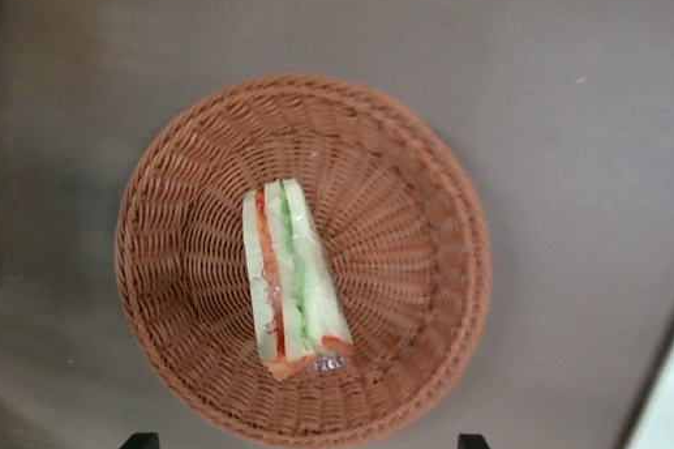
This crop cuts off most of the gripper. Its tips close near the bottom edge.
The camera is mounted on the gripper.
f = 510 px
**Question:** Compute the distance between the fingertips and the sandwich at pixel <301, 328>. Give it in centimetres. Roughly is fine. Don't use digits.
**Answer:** seventeen centimetres

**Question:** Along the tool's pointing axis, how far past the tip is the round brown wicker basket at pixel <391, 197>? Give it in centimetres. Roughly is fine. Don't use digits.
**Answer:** twenty-five centimetres

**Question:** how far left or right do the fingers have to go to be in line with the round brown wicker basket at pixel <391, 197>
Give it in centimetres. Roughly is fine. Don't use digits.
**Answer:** five centimetres right

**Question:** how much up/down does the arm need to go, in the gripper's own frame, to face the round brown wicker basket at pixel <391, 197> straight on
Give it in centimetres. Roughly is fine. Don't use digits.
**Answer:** eight centimetres up

